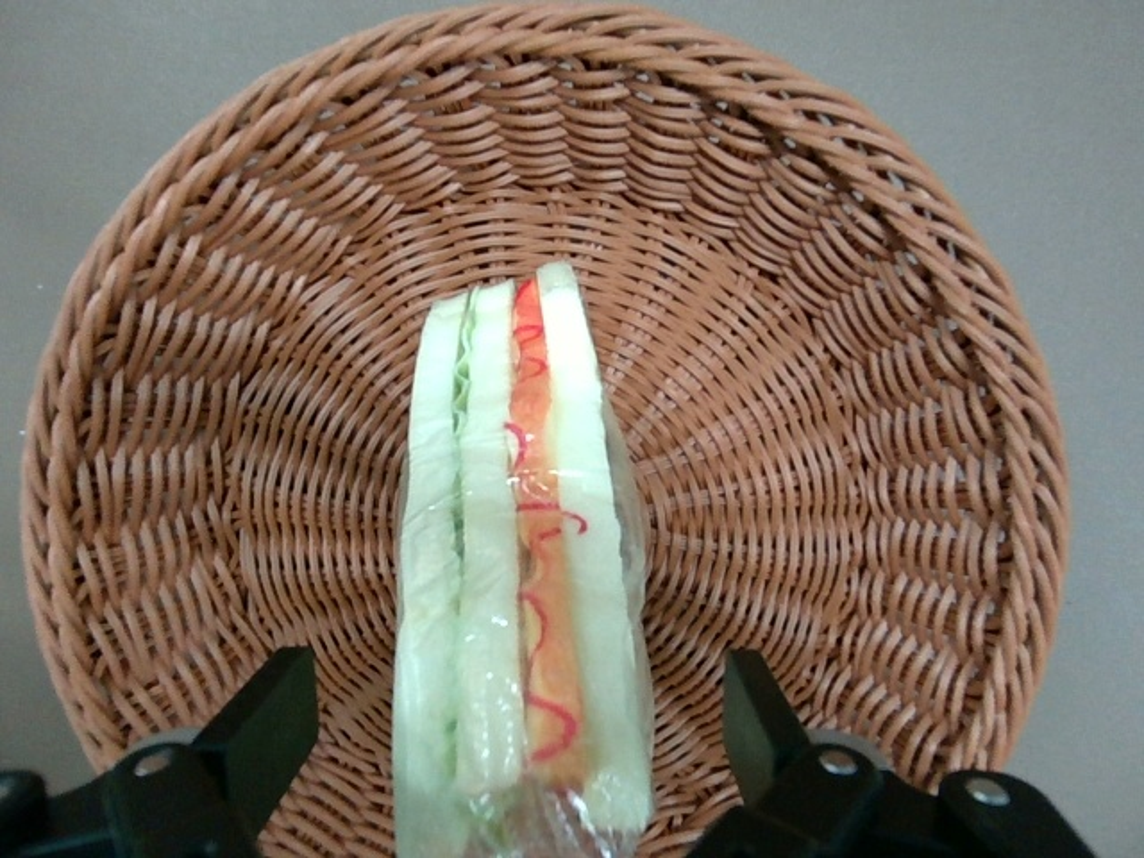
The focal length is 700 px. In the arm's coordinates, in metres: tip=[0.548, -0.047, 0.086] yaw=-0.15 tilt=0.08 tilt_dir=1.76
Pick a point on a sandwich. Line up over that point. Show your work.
Sandwich: at (521, 592)
Where the gripper would land: (525, 660)
Error right in the picture ≈ 0.002 m
Error up in the picture ≈ 0.023 m
Picture right, in the arm's axes = (cos(yaw), sin(yaw)) = (cos(-0.15), sin(-0.15)) = (0.989, -0.149)
Picture up, in the arm's axes = (-sin(yaw), cos(yaw)) = (0.149, 0.989)
Move = error right * picture right + error up * picture up = 0.002 * (0.989, -0.149) + 0.023 * (0.149, 0.989) = (0.005, 0.022) m
Goal = tip + move = (0.548, -0.047) + (0.005, 0.022) = (0.553, -0.025) m
Length of the move = sqrt(0.005^2 + 0.022^2) = 0.023 m
Already lined up (within 0.02 m)? 0.023 >= 0.02, so no
